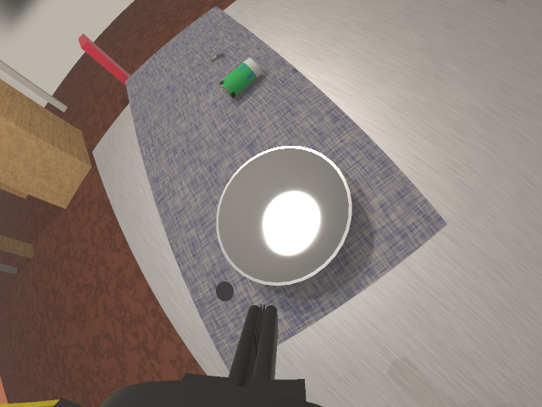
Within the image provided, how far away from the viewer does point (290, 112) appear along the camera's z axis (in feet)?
1.19

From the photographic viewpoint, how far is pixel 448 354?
8.07 inches

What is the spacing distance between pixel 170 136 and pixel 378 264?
1.231 ft

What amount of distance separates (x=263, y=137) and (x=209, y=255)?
0.551 ft

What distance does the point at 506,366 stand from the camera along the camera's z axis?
17.2 centimetres

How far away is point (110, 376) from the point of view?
122.5 cm

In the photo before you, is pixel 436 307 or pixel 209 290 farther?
pixel 209 290

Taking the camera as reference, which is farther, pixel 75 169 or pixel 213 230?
pixel 75 169

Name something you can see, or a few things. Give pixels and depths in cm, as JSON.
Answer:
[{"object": "bolt", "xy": [215, 57], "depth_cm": 46.4}, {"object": "coin", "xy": [224, 291], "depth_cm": 31.7}, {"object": "battery", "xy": [240, 77], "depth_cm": 38.5}, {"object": "bowl", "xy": [284, 215], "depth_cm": 31.5}]

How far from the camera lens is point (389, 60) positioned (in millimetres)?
330

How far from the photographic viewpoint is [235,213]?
1.042ft

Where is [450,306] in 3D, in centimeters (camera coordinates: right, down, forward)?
(17.3, 10.1, 22.0)

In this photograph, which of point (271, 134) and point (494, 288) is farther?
point (271, 134)

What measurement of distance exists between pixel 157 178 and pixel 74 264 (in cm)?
175.9

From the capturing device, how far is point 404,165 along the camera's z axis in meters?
0.28

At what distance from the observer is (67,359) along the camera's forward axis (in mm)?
1424

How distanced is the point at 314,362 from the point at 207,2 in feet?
8.96

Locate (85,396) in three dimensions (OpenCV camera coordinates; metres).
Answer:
(-1.276, 1.266, 1.271)
